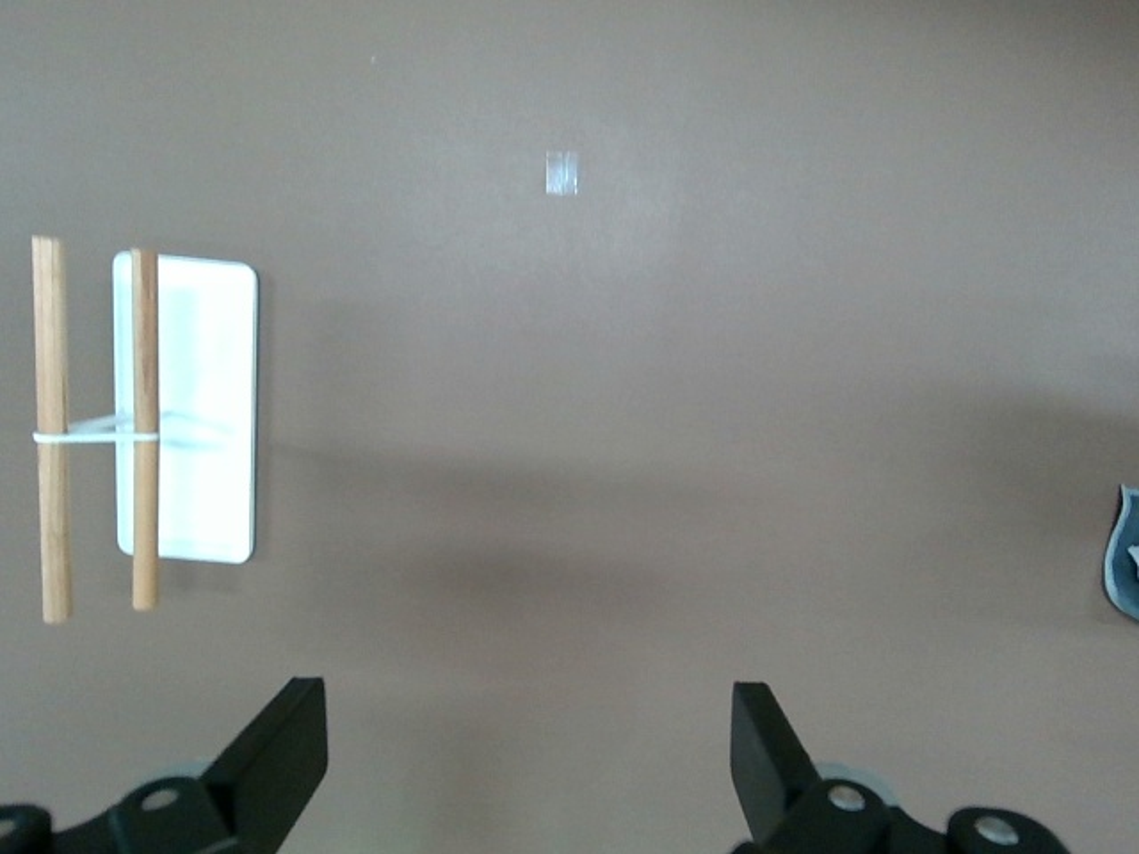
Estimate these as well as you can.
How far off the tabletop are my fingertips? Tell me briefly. The tips are 0.400 meters up.
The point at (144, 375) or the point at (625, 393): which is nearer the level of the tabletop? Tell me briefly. It's the point at (625, 393).
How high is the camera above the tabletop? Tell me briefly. The camera is at 0.552 meters.
